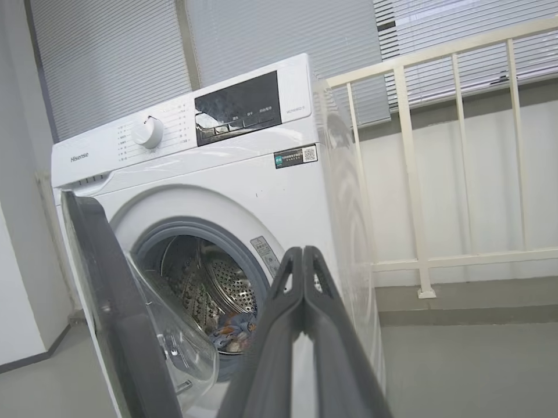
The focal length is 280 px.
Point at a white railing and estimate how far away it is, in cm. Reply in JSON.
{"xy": [396, 265], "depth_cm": 116.3}
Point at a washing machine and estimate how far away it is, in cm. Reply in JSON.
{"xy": [210, 182], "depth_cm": 45.5}
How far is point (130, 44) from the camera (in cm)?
131.3
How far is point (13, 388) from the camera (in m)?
1.111
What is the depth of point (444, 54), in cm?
99.9
